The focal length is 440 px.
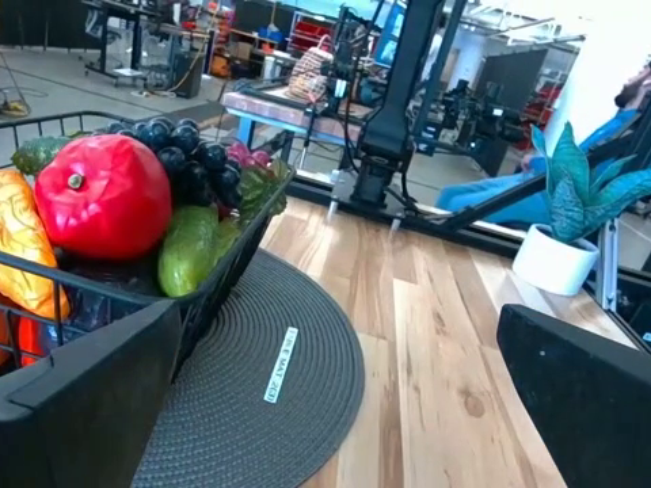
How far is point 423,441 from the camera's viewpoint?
320mm

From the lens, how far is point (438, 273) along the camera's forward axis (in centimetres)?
60.9

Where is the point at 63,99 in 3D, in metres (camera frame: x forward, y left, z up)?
(4.109, 2.527, 1.389)

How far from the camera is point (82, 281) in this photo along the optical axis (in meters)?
0.18

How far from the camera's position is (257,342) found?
368 millimetres

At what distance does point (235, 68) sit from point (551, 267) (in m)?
4.76

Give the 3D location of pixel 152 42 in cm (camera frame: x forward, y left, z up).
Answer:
(486.3, 195.1, 226.7)

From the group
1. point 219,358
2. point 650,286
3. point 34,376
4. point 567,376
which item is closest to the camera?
point 34,376

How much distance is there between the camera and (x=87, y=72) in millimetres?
5132

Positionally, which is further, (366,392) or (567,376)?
(366,392)

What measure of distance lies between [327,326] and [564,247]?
40.6cm

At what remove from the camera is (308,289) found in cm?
46.9

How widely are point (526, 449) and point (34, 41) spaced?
20.824 ft

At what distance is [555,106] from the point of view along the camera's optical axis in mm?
3800

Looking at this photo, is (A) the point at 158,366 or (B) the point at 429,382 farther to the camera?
(B) the point at 429,382

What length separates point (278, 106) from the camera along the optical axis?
1.75 meters

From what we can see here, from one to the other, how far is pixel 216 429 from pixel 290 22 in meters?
4.73

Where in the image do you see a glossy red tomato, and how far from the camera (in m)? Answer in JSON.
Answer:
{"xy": [105, 193], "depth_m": 0.207}
